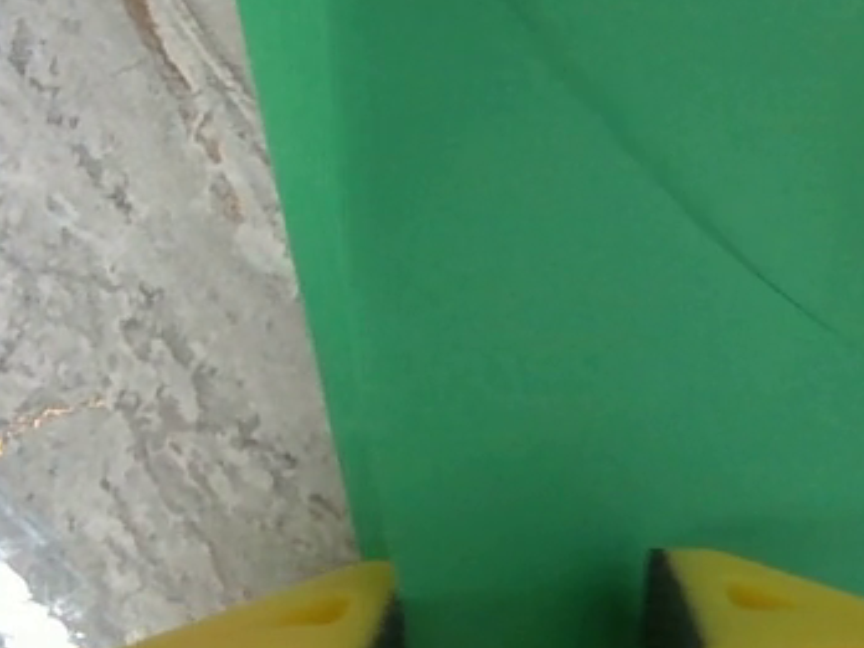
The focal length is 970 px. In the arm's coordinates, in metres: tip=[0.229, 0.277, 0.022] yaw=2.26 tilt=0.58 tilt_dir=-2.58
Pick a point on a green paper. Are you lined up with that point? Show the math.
Green paper: at (703, 11)
Going straight down, the gripper lands at: (533, 589)
Error right in the picture ≈ 0.020 m
Error up in the picture ≈ 0.062 m
Picture right, in the arm's axes = (cos(yaw), sin(yaw)) = (cos(2.26), sin(2.26)) = (-0.636, 0.772)
Picture up, in the arm's axes = (-sin(yaw), cos(yaw)) = (-0.772, -0.636)
Move = error right × picture right + error up × picture up = 0.020 × (-0.636, 0.772) + 0.062 × (-0.772, -0.636) = (-0.061, -0.024) m
New position = tip + move = (0.229, 0.277) + (-0.061, -0.024) = (0.168, 0.253) m
Length of the move = √((-0.061)² + (-0.024)²) = 0.066 m
Lined up (within 0.02 m)? 0.066 ≥ 0.02, so no
